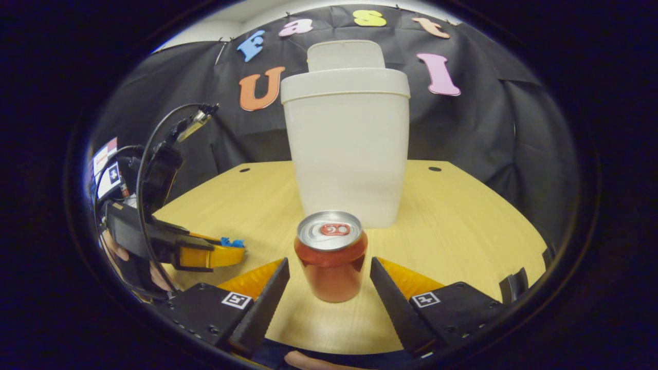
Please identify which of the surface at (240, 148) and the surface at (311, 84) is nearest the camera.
the surface at (311, 84)

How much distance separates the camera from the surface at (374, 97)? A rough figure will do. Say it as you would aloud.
one hundred eighty-four millimetres

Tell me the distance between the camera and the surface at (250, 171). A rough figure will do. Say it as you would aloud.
seven hundred eleven millimetres

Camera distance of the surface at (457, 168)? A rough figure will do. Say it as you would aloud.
five hundred forty-three millimetres

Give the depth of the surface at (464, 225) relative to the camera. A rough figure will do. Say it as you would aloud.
two hundred forty-two millimetres

